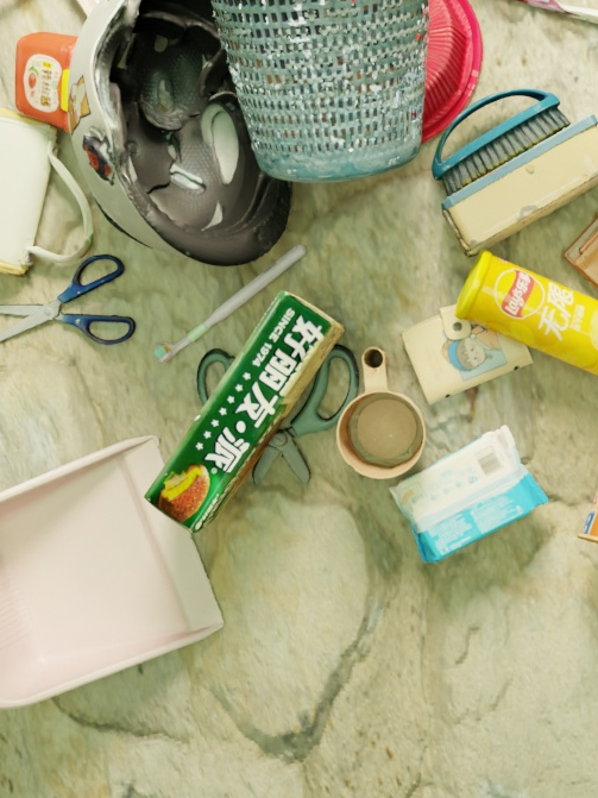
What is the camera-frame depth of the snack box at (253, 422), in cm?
105.7
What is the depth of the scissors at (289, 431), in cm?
112.1
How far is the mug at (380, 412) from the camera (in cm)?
107.2
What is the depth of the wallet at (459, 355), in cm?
110.5
